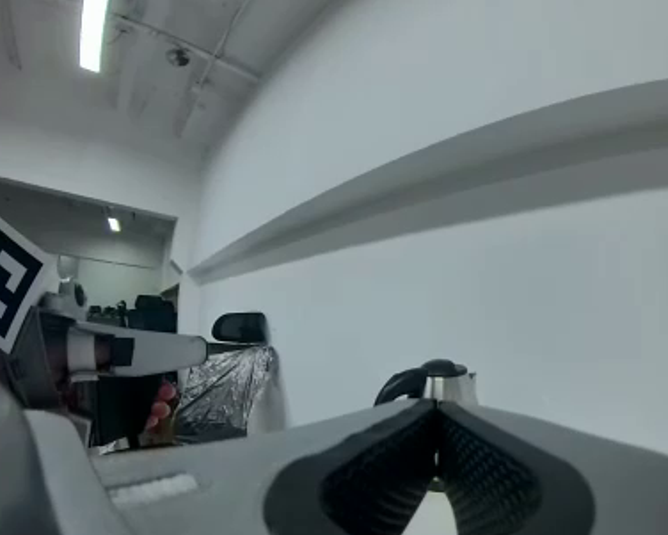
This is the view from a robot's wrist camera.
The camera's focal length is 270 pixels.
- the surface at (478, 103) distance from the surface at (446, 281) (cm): 40.6
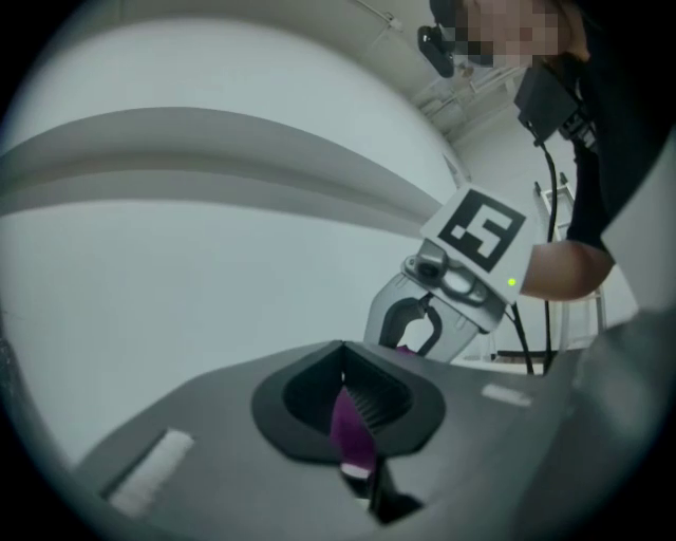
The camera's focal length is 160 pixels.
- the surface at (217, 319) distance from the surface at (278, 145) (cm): 41.6
